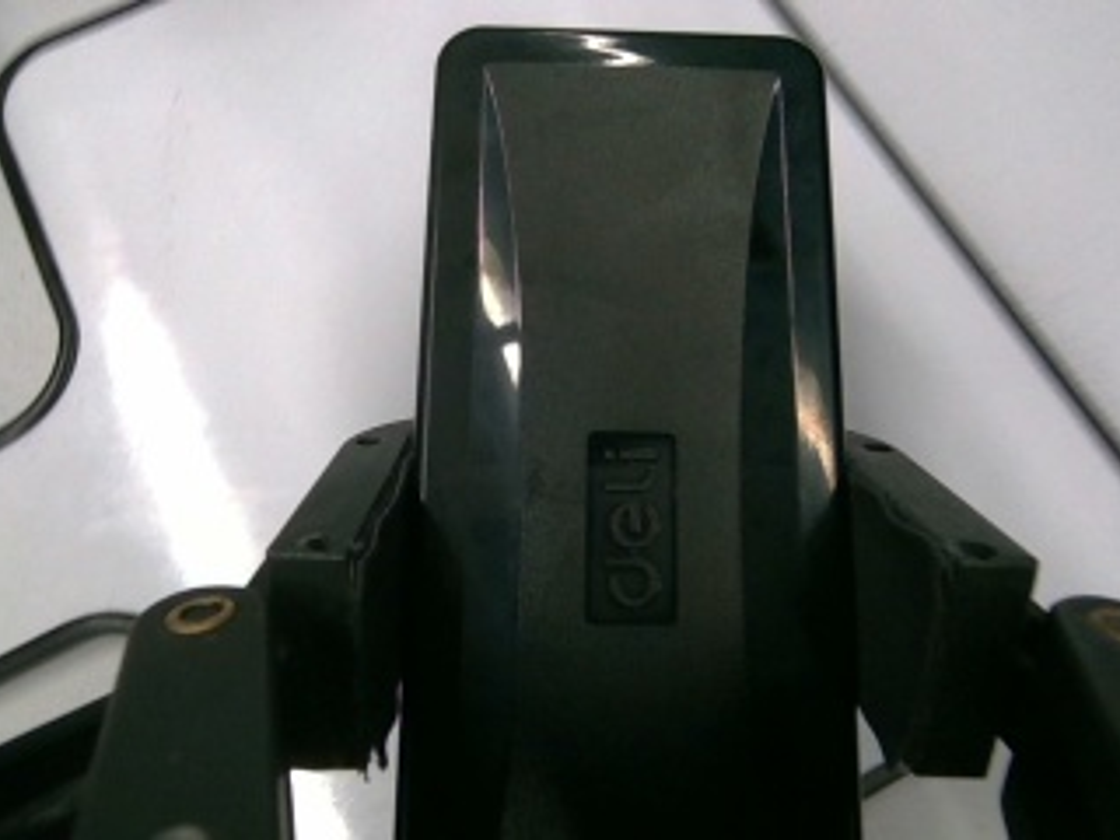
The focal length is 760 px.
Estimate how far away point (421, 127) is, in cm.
15.7
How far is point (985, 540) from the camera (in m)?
0.064
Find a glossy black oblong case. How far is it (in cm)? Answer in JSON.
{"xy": [631, 687], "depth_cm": 7.2}
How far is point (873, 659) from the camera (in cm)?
7.1
